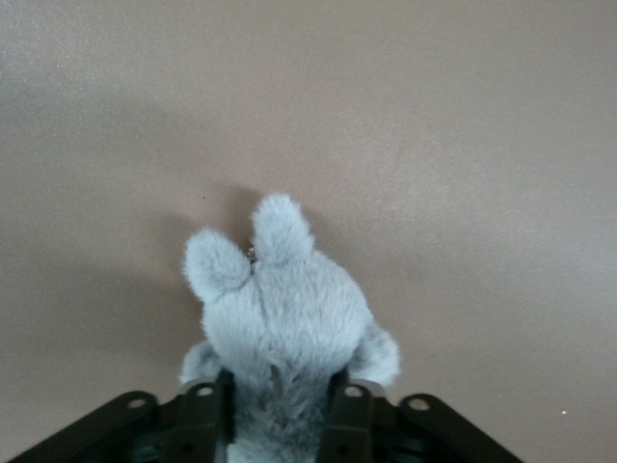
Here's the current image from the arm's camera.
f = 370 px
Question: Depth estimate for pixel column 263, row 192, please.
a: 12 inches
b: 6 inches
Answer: b: 6 inches

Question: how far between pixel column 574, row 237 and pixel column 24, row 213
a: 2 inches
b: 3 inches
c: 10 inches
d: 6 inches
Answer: c: 10 inches

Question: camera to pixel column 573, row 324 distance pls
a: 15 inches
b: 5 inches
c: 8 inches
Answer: c: 8 inches

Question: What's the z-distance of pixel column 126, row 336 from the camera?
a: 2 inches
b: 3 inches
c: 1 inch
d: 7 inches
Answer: d: 7 inches

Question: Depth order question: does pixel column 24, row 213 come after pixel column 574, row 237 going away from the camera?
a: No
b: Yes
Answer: a: No

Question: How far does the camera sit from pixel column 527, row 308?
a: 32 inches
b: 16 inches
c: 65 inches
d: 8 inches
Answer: d: 8 inches

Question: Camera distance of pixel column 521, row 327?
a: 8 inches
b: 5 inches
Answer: a: 8 inches

